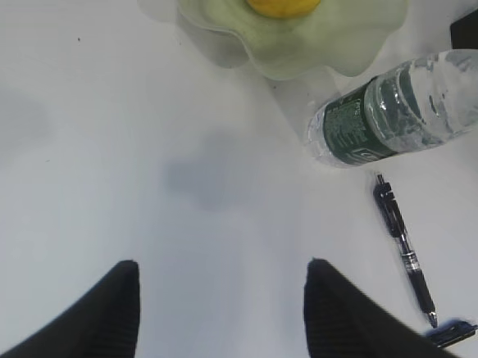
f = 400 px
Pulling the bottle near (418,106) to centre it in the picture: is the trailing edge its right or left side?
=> right
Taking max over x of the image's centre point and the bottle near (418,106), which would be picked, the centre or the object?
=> the object
